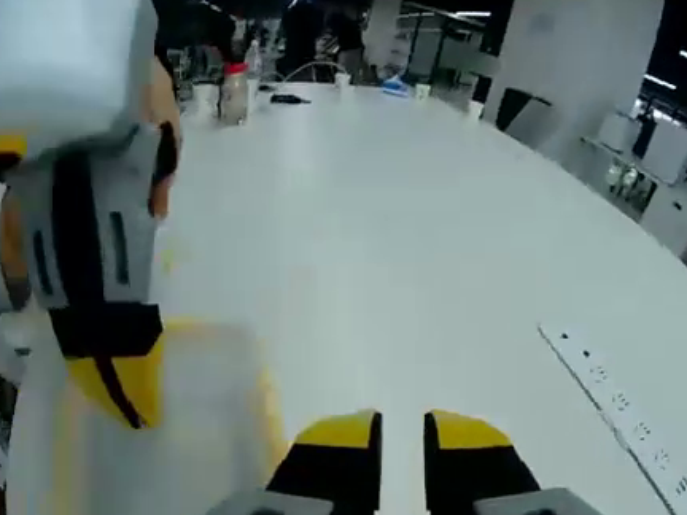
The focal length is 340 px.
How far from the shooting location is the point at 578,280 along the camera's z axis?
40.9 centimetres

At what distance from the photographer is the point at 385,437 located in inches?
8.86

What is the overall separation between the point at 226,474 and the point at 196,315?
0.161 metres

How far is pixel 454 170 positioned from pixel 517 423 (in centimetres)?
58.6

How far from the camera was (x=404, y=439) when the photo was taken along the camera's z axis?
22.4 centimetres

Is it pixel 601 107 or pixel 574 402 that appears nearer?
pixel 574 402

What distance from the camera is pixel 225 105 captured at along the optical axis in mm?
772

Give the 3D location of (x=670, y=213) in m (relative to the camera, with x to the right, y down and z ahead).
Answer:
(1.937, -0.294, 1.291)

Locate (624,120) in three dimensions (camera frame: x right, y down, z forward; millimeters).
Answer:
(1909, -1015, 1595)

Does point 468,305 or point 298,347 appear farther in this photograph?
point 468,305

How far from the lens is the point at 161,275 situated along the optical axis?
34.6 centimetres

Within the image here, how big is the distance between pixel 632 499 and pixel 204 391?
1.251 feet

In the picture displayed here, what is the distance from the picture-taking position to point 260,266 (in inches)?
14.84

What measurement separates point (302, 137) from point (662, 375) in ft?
2.760

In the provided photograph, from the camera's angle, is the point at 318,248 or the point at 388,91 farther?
the point at 388,91

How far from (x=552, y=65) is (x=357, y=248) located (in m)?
2.833

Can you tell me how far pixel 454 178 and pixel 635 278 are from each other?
418 mm

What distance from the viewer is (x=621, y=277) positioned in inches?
16.82

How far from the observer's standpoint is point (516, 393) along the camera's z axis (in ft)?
0.843

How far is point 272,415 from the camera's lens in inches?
9.18

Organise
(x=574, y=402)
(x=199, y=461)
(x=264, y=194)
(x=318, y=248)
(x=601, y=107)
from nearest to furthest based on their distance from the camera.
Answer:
1. (x=199, y=461)
2. (x=574, y=402)
3. (x=318, y=248)
4. (x=264, y=194)
5. (x=601, y=107)

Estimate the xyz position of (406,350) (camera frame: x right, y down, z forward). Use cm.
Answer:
(5.6, 8.6, 29.7)

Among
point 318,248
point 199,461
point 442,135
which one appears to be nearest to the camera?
point 199,461
